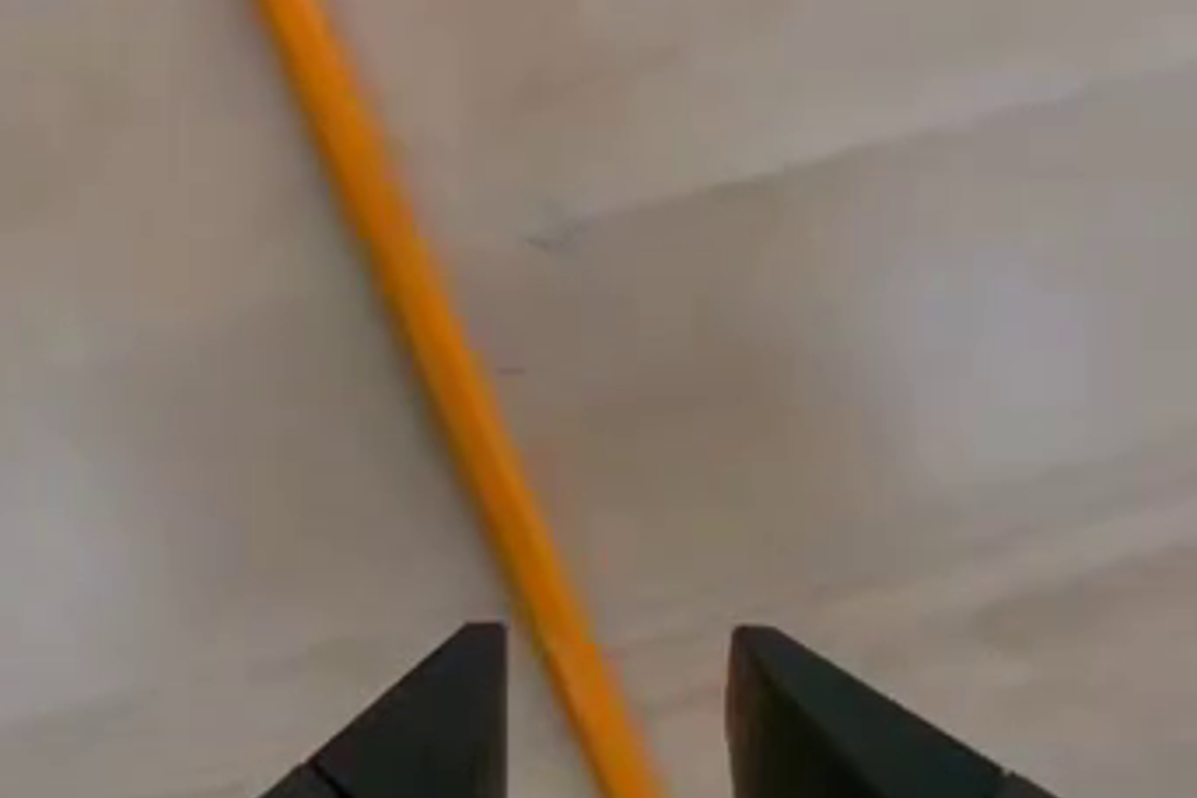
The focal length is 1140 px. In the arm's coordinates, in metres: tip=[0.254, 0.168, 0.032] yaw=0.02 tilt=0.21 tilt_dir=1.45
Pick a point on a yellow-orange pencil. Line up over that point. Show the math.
Yellow-orange pencil: pixel (421, 337)
Where the gripper would land: (598, 575)
Error right in the picture ≈ -0.023 m
Error up in the picture ≈ 0.032 m
Picture right, in the arm's axes = (cos(yaw), sin(yaw)) = (cos(0.02), sin(0.02)) = (1.000, 0.020)
Picture up, in the arm's axes = (-sin(yaw), cos(yaw)) = (-0.020, 1.000)
Move = error right × picture right + error up × picture up = -0.023 × (1.000, 0.020) + 0.032 × (-0.020, 1.000) = (-0.024, 0.032) m
Goal = tip + move = (0.254, 0.168) + (-0.024, 0.032) = (0.230, 0.200) m
Distance to move = √((-0.024)² + 0.032²) = 0.040 m
Already lined up (within 0.02 m)? 0.040 ≥ 0.02, so no
